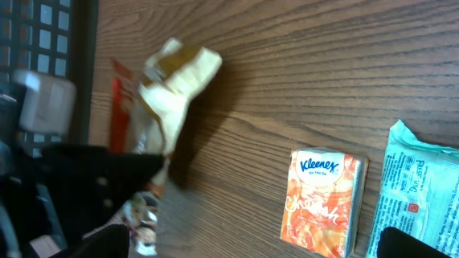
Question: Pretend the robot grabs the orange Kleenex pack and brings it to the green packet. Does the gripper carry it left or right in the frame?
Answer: right

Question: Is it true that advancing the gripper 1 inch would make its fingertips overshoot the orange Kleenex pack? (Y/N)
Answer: N.

